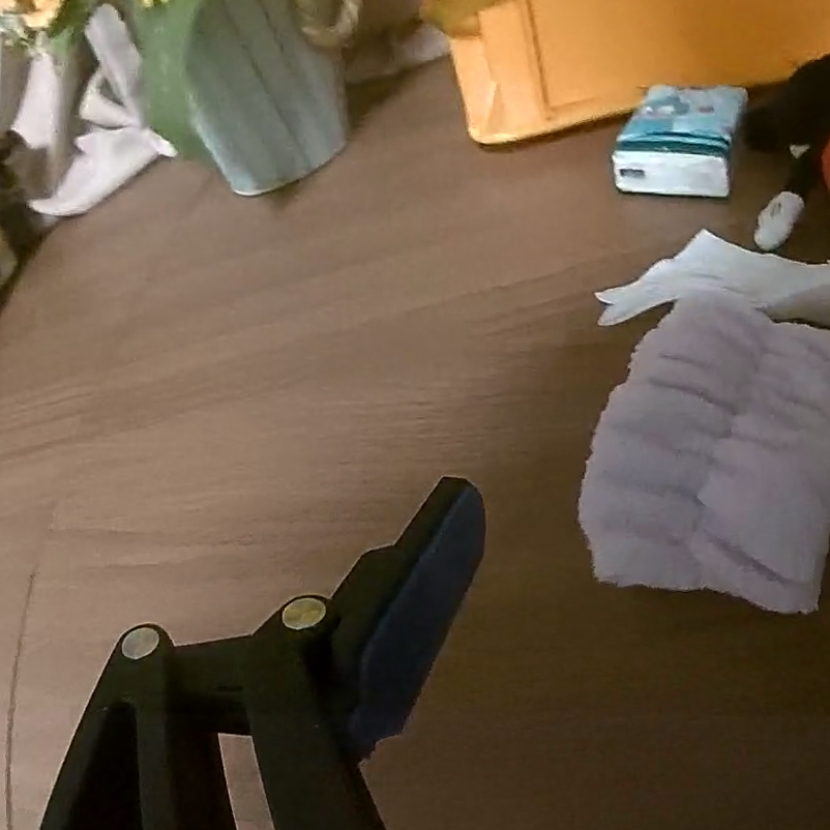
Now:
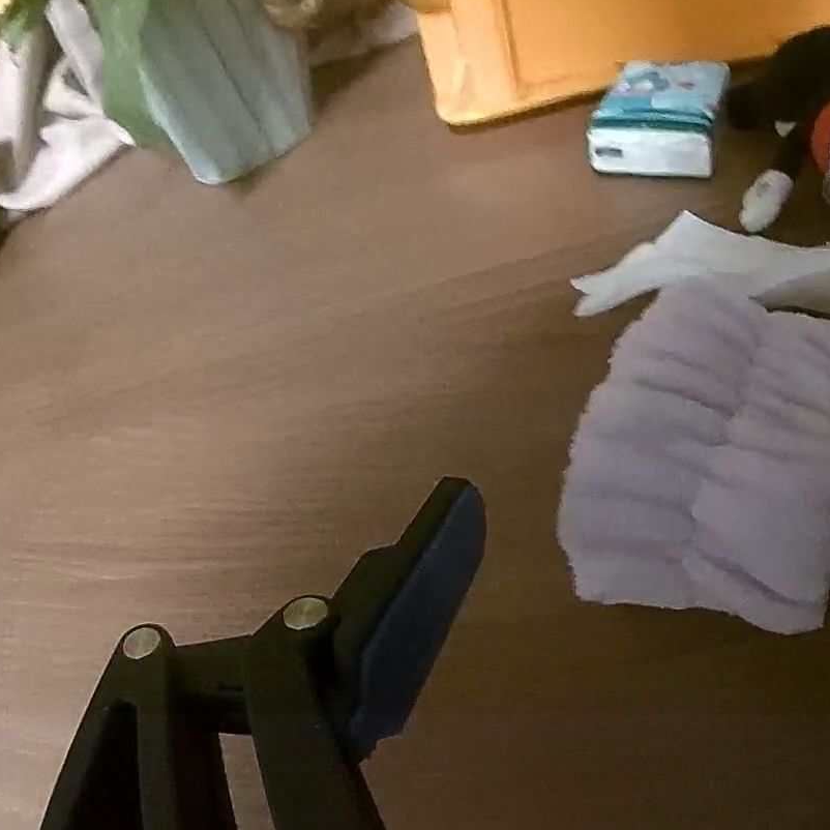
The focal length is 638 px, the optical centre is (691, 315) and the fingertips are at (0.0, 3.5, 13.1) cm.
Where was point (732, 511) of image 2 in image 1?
[735, 498]
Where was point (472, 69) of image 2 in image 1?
[502, 92]
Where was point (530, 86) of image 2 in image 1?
[558, 108]
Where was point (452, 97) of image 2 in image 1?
[484, 118]
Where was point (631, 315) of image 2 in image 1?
[649, 324]
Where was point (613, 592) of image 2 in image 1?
[626, 574]
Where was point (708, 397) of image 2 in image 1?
[715, 396]
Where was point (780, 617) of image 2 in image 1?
[777, 596]
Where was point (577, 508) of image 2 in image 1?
[596, 496]
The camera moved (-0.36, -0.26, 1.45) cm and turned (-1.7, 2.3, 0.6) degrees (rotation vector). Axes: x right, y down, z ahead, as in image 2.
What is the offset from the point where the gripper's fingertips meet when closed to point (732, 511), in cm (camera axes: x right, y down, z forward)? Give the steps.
Match in image 1: (735, 498)
Lens distortion: small
With the camera's turn undone = (735, 498) rotated by (1.7, -2.3, -0.6) degrees = (711, 477)
Shift in y = 477 - 511 = -34 px
Pixels from centre = 477 - 315 = 162 px
Depth = (focal length * move down - pixels from centre * move ahead) / shift = (638 * (-0.26) - 162 * 1.45) / (-34) = (-165.88 - 234.9) / (-34) = -400.78 / (-34) = 11.8 cm
Right of the camera = (x - centre x) * depth / focal length = (732 - 691) * 11.8 / 638 = 0.8 cm
Down from the camera = (y - centre y) * depth / focal length = (511 - 315) * 11.8 / 638 = 3.6 cm
From the fingertips = (right, down, depth) - fingertips = (0.8, 3.6, 11.8) - (0.0, 3.5, 13.1) = (0.8, 0.1, -1.3) cm
If I closed now, would that point be between the fingertips? yes
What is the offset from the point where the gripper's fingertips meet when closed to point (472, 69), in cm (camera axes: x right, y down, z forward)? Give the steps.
Match in image 1: (502, 92)
Lens distortion: too large to triangulate
Estimated depth ~ 29.0 cm
Right of the camera ~ -11.0 cm
Down from the camera ~ -12.3 cm
From the fingertips = (right, down, depth) - fingertips = (-11.0, -12.3, 29.0) - (0.0, 3.5, 13.1) = (-11.0, -15.8, 15.9) cm
If I closed now, would that point be between the fingertips? no
